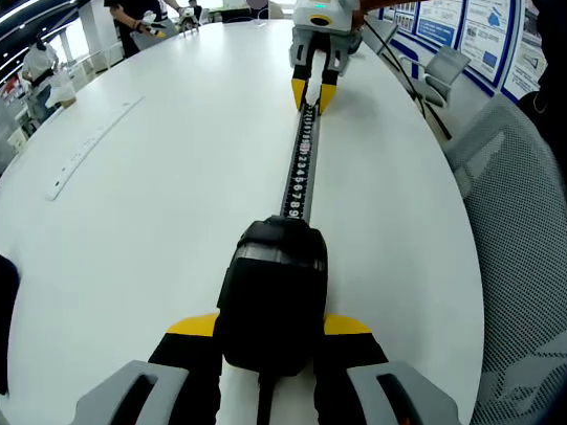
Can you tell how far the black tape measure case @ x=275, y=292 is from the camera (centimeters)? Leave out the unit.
8.4
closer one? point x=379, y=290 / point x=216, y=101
point x=379, y=290
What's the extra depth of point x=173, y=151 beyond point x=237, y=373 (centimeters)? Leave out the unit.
13.2
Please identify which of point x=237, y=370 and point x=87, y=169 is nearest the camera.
point x=237, y=370
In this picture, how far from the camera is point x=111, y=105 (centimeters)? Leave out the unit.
37.7
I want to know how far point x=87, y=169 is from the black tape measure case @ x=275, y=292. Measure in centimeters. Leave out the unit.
36.1
